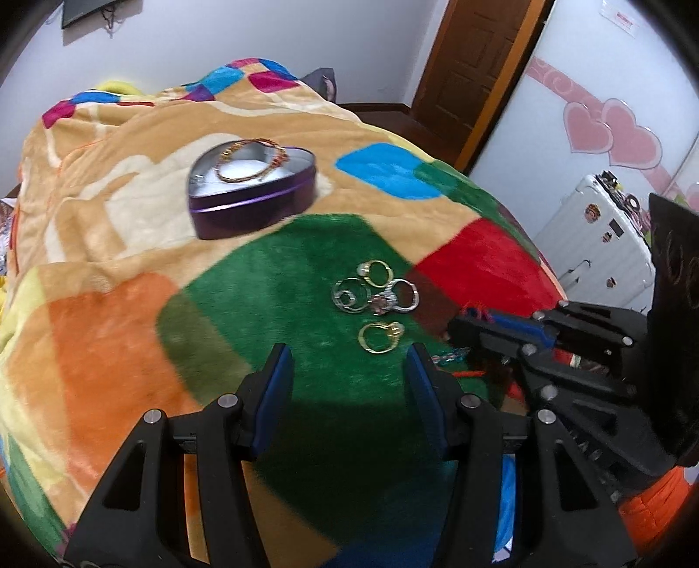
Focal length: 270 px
Of the spot at pixel [261, 426] and the spot at pixel [530, 125], the one nearer the lens is the spot at pixel [261, 426].
Looking through the camera, the spot at pixel [449, 250] is about 18.2 centimeters away.
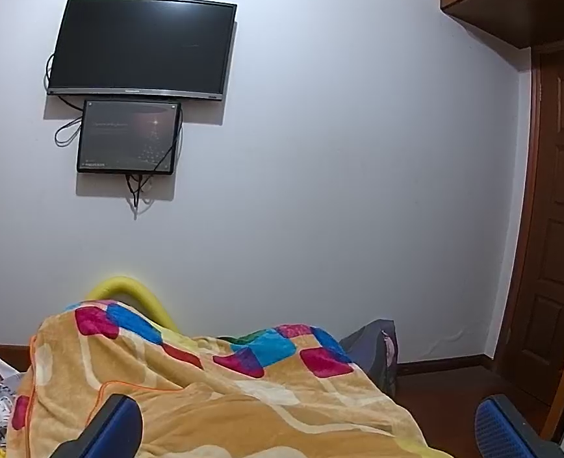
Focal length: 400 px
Of the spot at pixel [541, 122] and the spot at pixel [520, 430], the one nearer the lens is the spot at pixel [520, 430].
Looking through the camera, the spot at pixel [296, 37] is about 165.1 centimeters away.
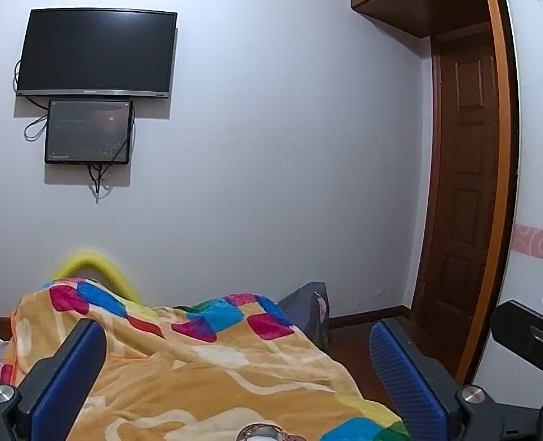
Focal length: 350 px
Of the spot at pixel [368, 80] and the spot at pixel [408, 262], the one nearer the lens is the spot at pixel [368, 80].
Looking through the camera, the spot at pixel [446, 148] is about 202.2 centimeters away.
